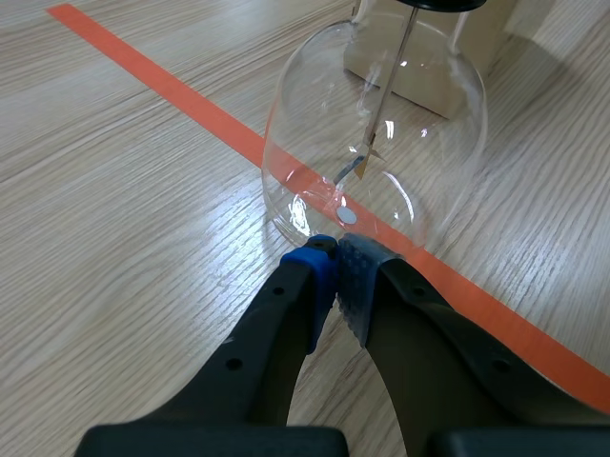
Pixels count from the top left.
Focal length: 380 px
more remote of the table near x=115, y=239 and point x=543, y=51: point x=543, y=51
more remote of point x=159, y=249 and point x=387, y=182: point x=387, y=182
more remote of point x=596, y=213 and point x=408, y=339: point x=596, y=213
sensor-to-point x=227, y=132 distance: 234 millimeters
